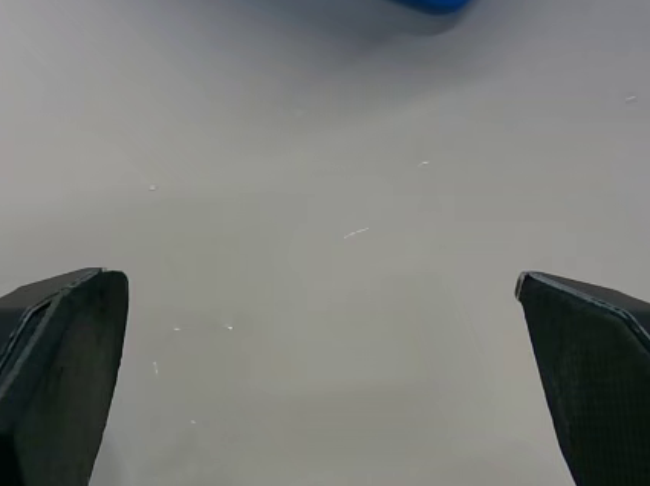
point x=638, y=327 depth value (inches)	2.8
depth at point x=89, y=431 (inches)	3.1
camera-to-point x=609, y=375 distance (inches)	2.9
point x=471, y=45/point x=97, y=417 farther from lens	point x=471, y=45
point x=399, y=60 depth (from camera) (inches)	8.2
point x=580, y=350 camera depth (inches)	3.2
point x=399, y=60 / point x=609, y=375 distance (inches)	6.1
